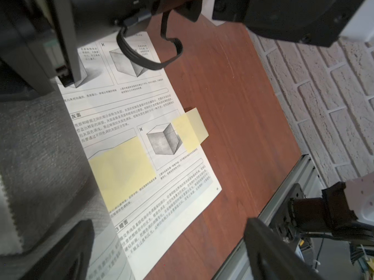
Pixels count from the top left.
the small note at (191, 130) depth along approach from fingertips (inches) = 7.2
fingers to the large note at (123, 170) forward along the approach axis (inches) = 3.7
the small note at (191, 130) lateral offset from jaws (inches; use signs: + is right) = +1.2
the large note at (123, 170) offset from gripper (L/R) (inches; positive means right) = -2.1
